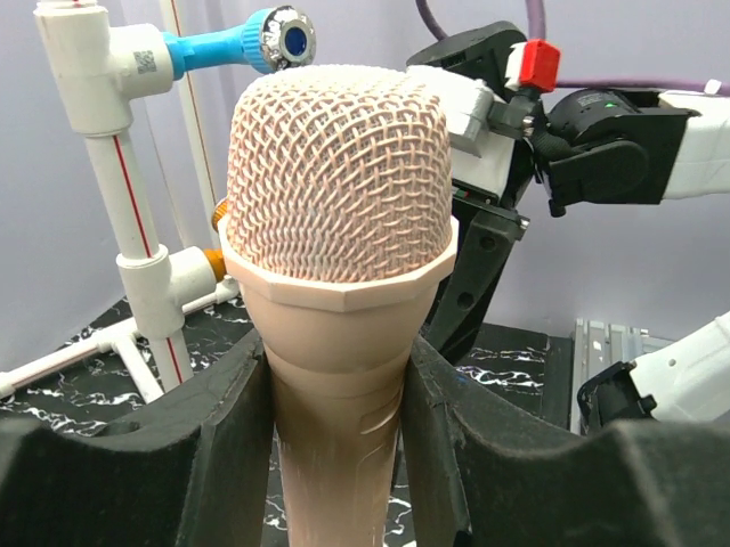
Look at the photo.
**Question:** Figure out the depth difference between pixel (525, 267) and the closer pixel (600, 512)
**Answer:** Relative to pixel (600, 512), pixel (525, 267) is further back by 69.6 cm.

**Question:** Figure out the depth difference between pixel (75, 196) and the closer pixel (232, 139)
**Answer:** Relative to pixel (232, 139), pixel (75, 196) is further back by 65.8 cm.

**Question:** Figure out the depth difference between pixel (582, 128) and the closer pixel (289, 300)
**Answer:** Relative to pixel (289, 300), pixel (582, 128) is further back by 21.1 cm.

